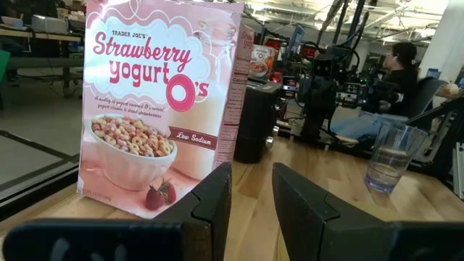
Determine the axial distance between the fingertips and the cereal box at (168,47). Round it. roughly 18 centimetres
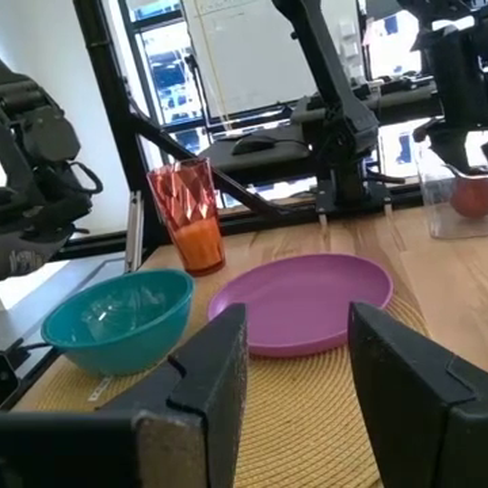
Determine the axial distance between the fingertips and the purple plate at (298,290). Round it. roughly 37 centimetres
